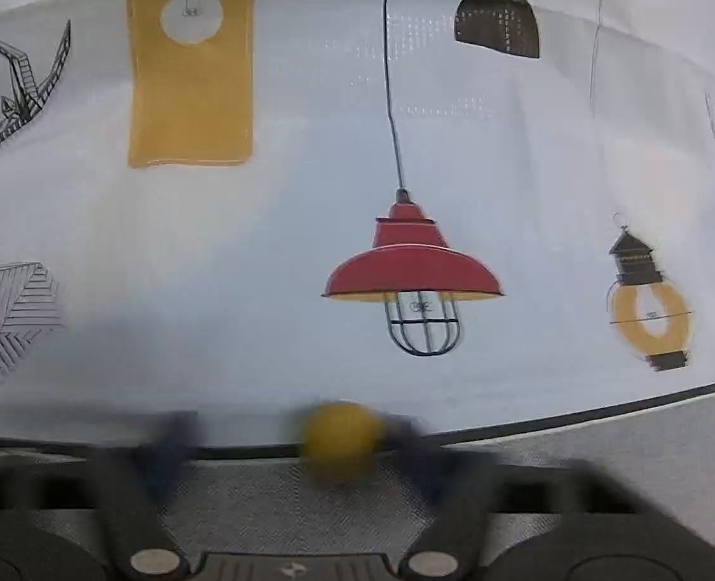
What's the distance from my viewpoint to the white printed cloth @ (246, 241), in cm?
19.4 cm
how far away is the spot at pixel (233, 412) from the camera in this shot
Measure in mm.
162 mm
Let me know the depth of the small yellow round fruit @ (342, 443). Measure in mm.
149 mm
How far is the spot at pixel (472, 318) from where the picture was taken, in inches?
8.0 in
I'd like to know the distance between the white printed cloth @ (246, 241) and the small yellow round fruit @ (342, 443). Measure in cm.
9.4 cm
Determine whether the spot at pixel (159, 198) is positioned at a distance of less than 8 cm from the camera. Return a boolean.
false
